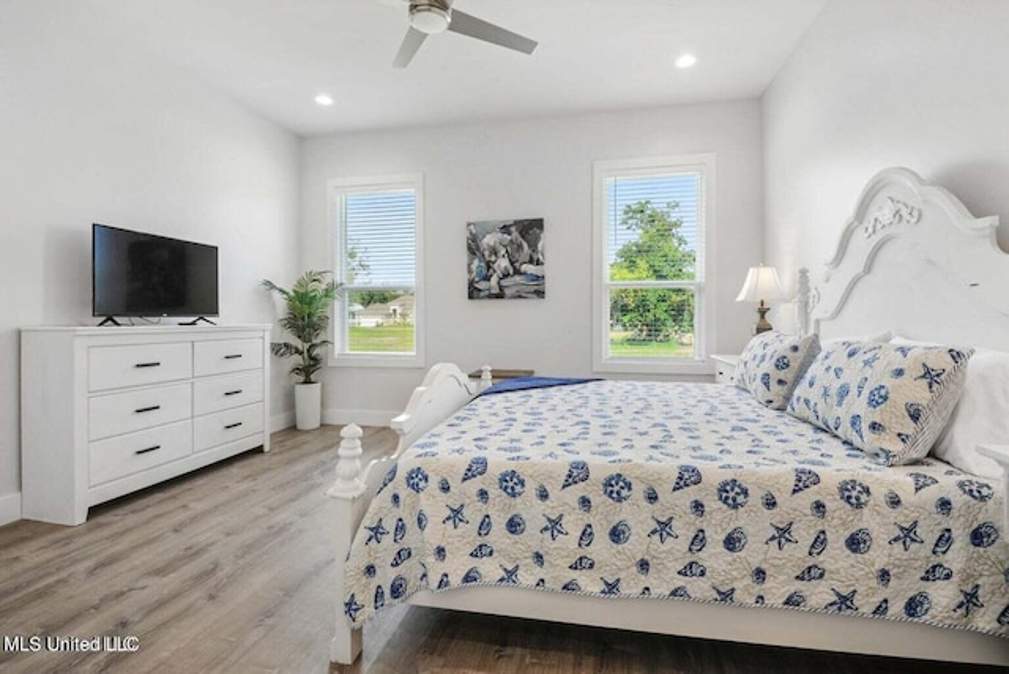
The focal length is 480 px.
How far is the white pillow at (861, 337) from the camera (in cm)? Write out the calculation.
Endpoints: (820, 344), (894, 336)
Physical size: about 31.1 cm
Size in the image = sqrt((894 - 820)^2 + (344 - 336)^2) = 74 px
Depth = focal length * physical size / size in the image = 480 * 31.1 / 74 = 201.7 cm
